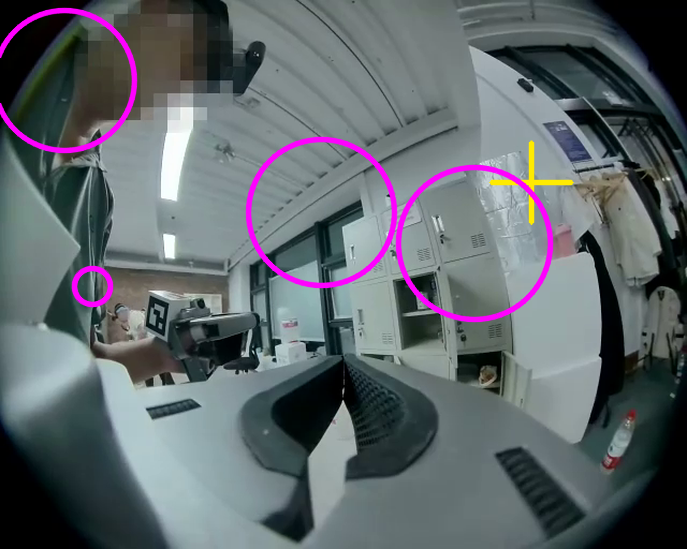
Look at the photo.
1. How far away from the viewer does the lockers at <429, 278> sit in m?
Roughly 0.94 metres.
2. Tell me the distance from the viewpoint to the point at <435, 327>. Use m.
Roughly 1.02 metres.
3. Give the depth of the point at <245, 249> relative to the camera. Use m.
Roughly 3.36 metres.
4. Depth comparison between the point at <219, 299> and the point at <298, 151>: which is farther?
The point at <219, 299>.
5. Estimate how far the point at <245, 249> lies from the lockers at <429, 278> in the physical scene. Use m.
Roughly 3.75 metres.
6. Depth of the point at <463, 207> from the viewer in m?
Roughly 0.71 metres.
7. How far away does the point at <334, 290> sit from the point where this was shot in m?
Roughly 2.21 metres.
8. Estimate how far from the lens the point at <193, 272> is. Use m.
Roughly 3.33 metres.
